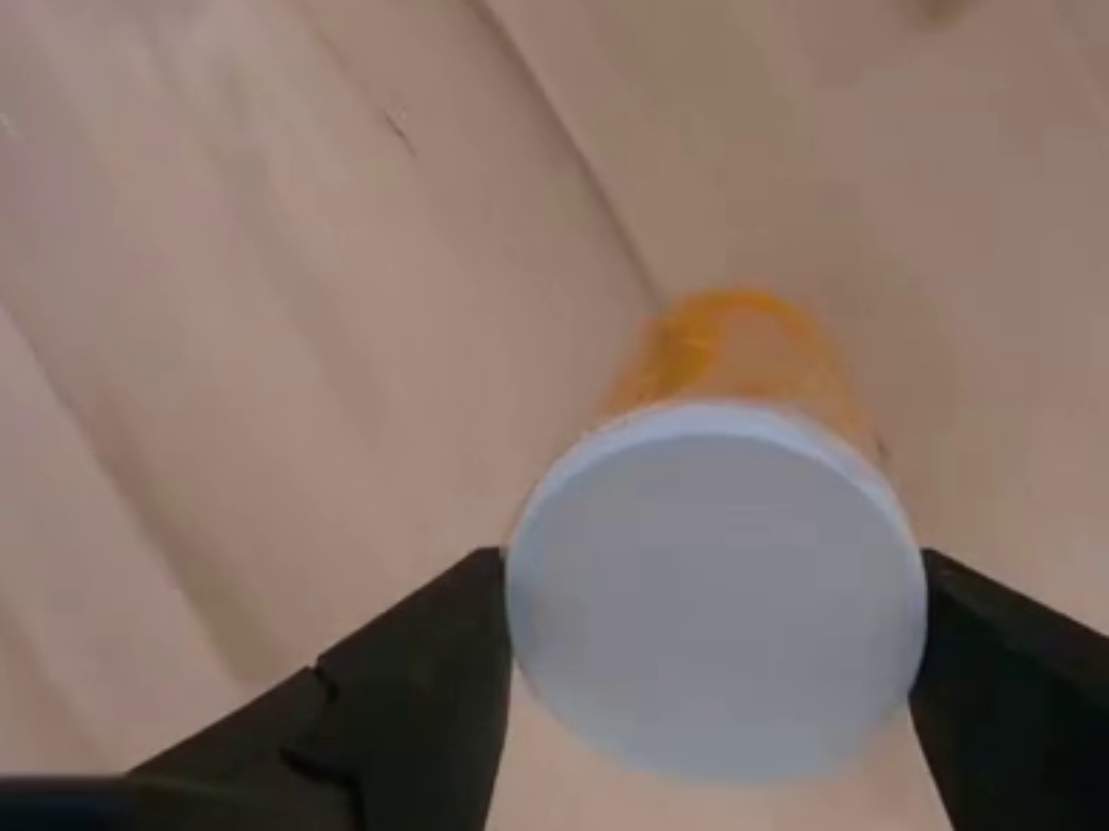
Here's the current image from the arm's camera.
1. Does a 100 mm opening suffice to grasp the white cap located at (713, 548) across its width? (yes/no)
yes
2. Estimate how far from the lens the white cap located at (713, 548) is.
Looking through the camera, the white cap located at (713, 548) is about 0.092 m away.
